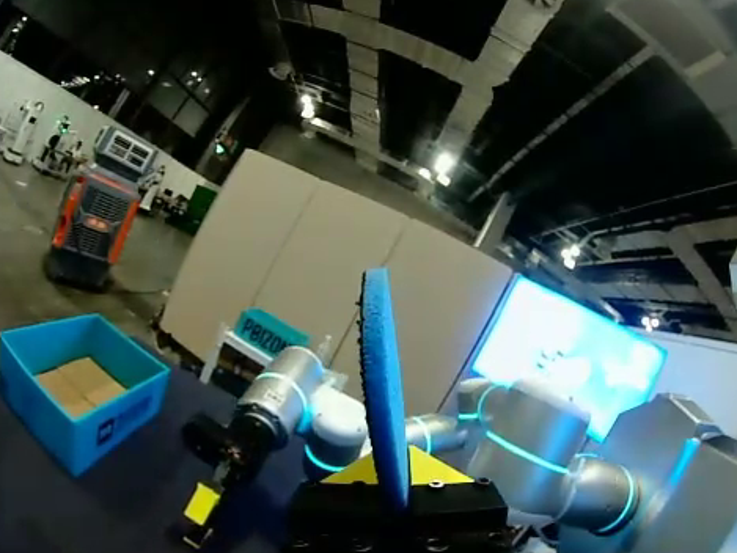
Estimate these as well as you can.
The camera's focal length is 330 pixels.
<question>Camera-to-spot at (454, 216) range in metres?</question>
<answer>Close to 6.96 m.</answer>
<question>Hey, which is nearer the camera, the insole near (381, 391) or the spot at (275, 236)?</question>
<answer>The insole near (381, 391).</answer>
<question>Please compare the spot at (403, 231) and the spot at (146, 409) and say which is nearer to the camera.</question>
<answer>The spot at (146, 409) is nearer.</answer>
